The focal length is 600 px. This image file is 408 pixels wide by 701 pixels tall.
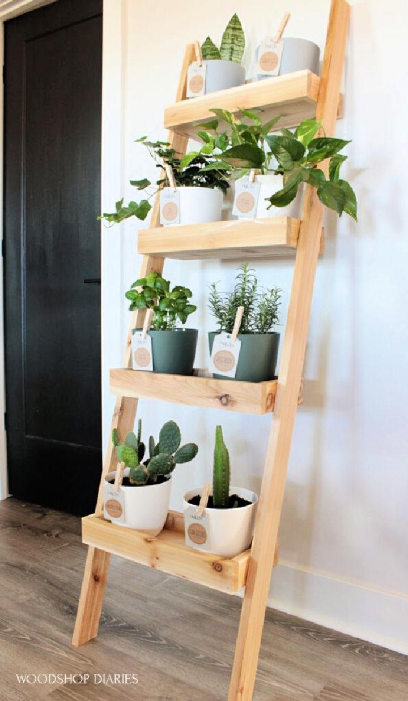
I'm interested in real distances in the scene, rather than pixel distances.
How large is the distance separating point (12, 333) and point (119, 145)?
1072 millimetres

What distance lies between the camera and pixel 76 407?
2.51 m

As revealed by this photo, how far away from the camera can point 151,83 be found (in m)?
2.06

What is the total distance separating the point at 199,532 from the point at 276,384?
398 mm

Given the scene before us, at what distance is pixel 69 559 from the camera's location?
210 cm

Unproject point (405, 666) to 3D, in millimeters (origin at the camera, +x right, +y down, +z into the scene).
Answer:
(509, 799, 1512)

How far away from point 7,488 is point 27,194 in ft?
4.44

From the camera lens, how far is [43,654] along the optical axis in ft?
5.00

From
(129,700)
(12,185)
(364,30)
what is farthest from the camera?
(12,185)

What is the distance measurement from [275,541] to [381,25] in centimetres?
136

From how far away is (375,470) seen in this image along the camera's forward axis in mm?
1642

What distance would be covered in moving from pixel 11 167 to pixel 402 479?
211 cm

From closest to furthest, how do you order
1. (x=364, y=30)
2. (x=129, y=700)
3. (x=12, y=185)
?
(x=129, y=700) < (x=364, y=30) < (x=12, y=185)

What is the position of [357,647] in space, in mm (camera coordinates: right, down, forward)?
(410, 792, 1594)

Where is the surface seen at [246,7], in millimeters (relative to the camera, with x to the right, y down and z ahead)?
(129, -1047, 1822)

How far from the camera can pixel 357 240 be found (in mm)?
1649

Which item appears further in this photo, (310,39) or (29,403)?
(29,403)

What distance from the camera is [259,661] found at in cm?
153

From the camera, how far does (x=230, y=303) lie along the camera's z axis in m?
1.54

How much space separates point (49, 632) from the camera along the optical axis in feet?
5.36

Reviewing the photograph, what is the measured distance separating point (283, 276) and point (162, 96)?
78 cm

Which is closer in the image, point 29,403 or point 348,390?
point 348,390

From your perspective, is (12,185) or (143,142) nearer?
(143,142)
